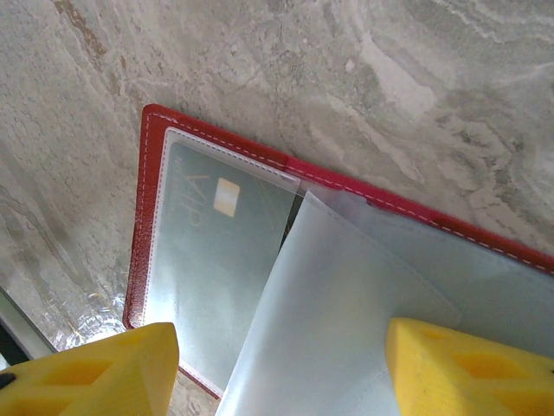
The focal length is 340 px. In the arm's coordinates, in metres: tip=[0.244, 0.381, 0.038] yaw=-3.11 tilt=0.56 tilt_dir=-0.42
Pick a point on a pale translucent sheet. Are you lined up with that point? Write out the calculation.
Pale translucent sheet: at (357, 266)
Where the gripper would land: (308, 308)
Gap right in the image: about 0.016 m
Gap up in the image: about 0.018 m
Image right, in the arm's axes = (cos(yaw), sin(yaw)) = (cos(-3.11), sin(-3.11)) = (-1.000, -0.032)
Image up, in the arm's axes = (-sin(yaw), cos(yaw)) = (0.032, -1.000)
Move = gap right * image right + gap up * image up = 0.016 * (-1.000, -0.032) + 0.018 * (0.032, -1.000) = (-0.015, -0.019) m
Goal = tip + move = (0.244, 0.381) + (-0.015, -0.019) = (0.229, 0.362) m
Length of the move = sqrt((-0.015)^2 + (-0.019)^2) = 0.024 m
Lined up (within 0.02 m)? 0.024 >= 0.02, so no
